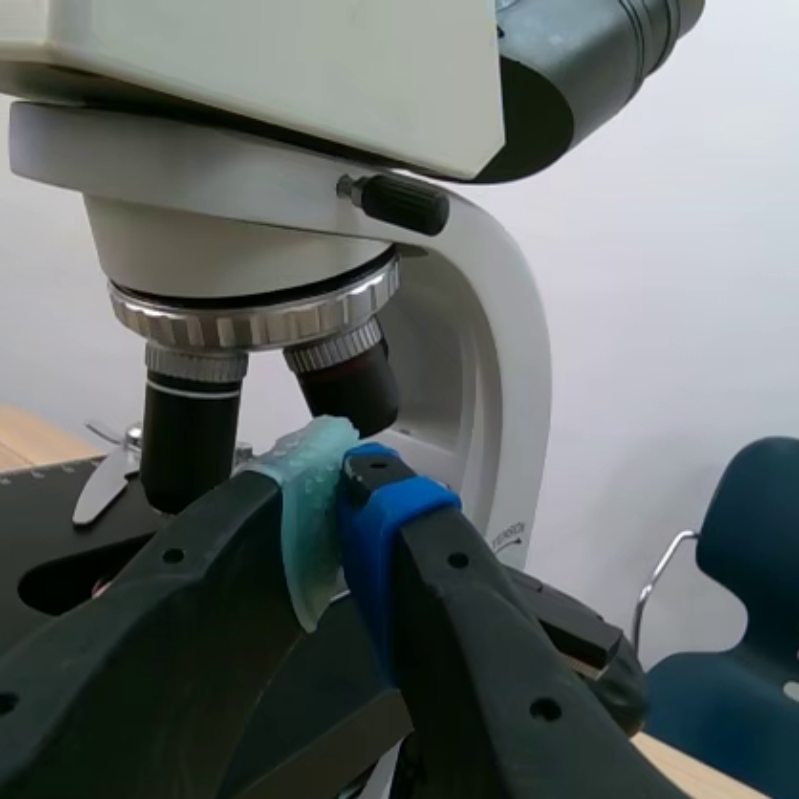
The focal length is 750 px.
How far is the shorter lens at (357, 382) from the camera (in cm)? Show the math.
Physical size ≈ 2.1 cm
Edge pixels: (308, 400), (390, 371)
Apparent size = sqrt((390 - 308)^2 + (400 - 371)^2) = 87 px
Distance from the camera = focal length * physical size / apparent size = 750 * 2.1 / 87 = 18.1 cm
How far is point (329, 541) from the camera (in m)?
0.12
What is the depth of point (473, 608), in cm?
8.1
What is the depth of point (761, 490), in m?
1.01
